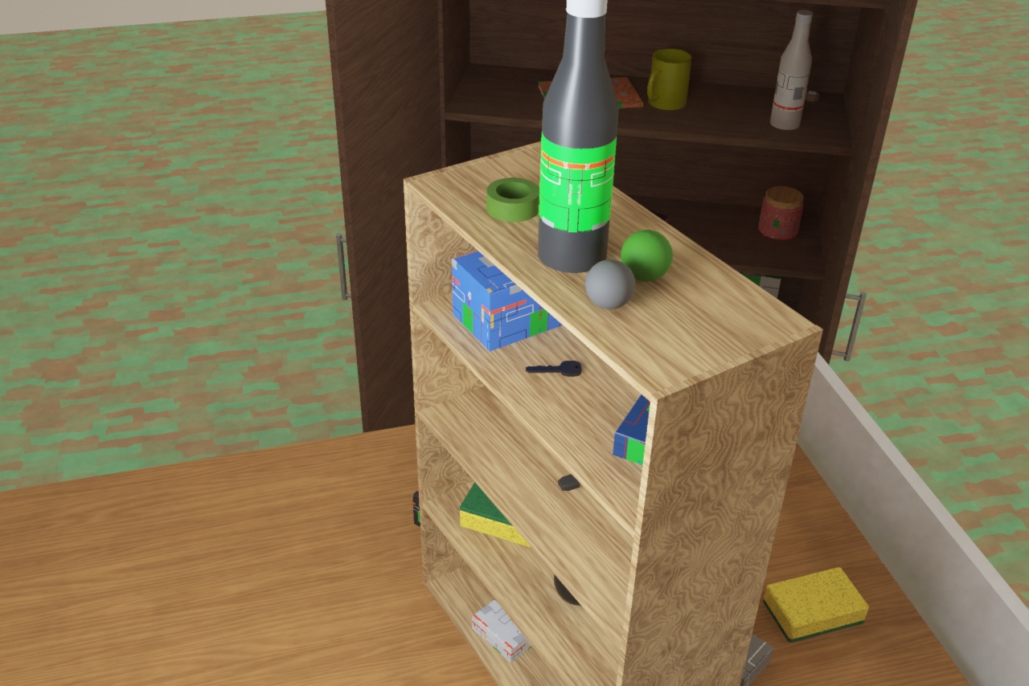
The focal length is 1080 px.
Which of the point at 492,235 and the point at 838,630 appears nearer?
the point at 492,235

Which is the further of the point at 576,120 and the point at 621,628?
the point at 621,628

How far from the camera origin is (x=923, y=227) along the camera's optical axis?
144.53 inches

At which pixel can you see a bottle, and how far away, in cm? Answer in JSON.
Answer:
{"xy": [578, 147], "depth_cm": 84.2}

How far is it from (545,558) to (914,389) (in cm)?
220.5

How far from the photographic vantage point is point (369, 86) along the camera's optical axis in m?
1.88

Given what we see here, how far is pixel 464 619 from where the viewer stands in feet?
4.37

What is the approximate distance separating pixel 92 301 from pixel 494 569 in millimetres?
2400

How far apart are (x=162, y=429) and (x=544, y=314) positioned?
1961 mm

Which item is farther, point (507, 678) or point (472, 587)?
point (472, 587)

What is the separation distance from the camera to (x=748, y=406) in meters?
0.85

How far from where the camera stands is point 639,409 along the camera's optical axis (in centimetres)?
95.1

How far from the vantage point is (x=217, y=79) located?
4.56 m

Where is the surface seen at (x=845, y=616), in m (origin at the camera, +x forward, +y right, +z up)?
(1.323, 0.405, -0.335)

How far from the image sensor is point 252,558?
141.4cm

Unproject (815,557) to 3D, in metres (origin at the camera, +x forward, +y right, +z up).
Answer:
(1.434, 0.400, -0.284)

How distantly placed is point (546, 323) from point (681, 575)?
28.8 centimetres

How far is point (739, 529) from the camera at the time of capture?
94.8 centimetres
